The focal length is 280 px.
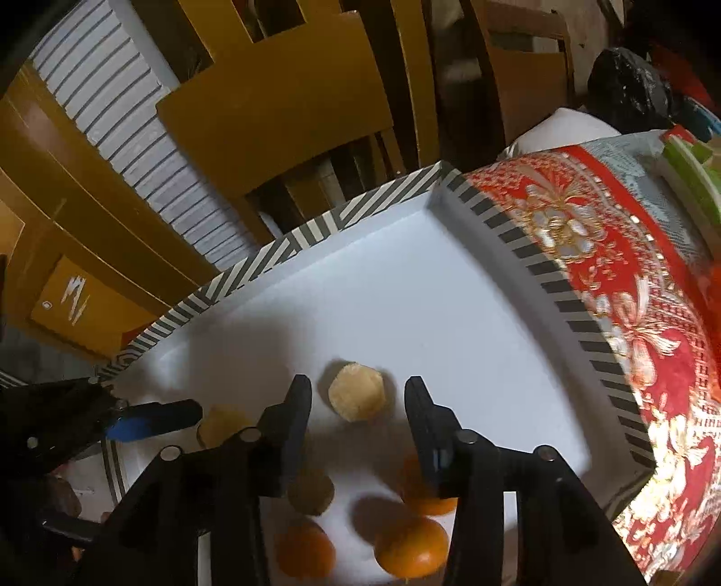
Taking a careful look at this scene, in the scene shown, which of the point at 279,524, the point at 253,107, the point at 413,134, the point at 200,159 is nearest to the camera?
the point at 279,524

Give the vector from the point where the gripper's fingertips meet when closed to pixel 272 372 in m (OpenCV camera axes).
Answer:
(-0.052, 0.001, 0.031)

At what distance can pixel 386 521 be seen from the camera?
111 mm

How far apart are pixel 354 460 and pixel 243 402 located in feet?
0.254

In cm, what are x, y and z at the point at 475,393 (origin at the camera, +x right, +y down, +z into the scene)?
(6.1, 4.2, 12.8)

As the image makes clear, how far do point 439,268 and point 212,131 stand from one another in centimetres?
45.5

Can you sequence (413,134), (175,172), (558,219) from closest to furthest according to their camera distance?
(558,219) < (175,172) < (413,134)

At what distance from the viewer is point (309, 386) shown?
114mm

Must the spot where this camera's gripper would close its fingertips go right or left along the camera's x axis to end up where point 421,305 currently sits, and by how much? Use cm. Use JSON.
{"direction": "right", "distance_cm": 3.6}

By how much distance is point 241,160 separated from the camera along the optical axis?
1.367 ft

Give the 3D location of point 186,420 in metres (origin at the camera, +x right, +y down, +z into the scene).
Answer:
(-0.095, 0.061, 0.125)

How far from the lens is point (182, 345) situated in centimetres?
18.6

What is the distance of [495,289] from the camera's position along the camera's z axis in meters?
0.147

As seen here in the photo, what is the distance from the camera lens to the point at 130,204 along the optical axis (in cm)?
39.3

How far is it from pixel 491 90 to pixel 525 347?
0.589m

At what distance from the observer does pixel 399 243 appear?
17.5 centimetres

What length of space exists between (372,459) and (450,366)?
0.206ft

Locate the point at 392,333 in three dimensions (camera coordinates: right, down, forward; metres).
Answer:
(0.020, 0.012, 0.152)

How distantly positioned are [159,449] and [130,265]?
0.482m

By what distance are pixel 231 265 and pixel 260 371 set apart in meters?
0.620

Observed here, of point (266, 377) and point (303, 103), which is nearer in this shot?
point (266, 377)

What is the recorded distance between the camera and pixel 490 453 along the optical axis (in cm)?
6.3

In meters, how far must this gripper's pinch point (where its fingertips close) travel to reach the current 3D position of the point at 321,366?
0.033

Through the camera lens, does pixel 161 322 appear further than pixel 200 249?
No

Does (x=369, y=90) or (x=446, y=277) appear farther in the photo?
(x=369, y=90)

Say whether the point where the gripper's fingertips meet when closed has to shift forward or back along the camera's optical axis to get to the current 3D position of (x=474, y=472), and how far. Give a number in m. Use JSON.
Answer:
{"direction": "back", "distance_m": 0.072}

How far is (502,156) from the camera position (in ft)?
1.653
